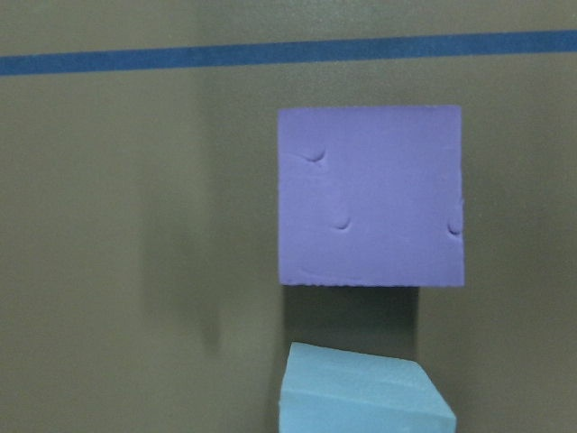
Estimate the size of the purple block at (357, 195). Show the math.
Real size: about 5.9 cm
Edge pixels: (279, 195), (461, 195)
Size in the image = 461 - 279 = 182 px
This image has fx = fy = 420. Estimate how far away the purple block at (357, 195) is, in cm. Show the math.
Depth = focal length * real size / size in the image = 420 * 5.9 / 182 = 13.6 cm
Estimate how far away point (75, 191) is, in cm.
20.9
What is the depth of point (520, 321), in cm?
19.0
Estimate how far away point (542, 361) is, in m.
0.19
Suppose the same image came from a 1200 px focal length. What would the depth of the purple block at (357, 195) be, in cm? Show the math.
Depth = focal length * real size / size in the image = 1200 * 5.9 / 182 = 38.9 cm
